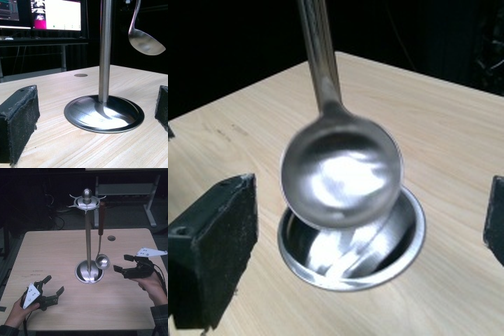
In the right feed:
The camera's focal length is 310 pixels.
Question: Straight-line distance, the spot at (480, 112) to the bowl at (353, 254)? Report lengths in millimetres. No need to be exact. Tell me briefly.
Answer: approx 292 millimetres

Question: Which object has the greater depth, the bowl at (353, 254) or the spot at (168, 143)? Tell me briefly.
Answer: The more distant is the spot at (168, 143).

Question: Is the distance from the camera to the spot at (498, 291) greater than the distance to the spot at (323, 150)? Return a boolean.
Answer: True

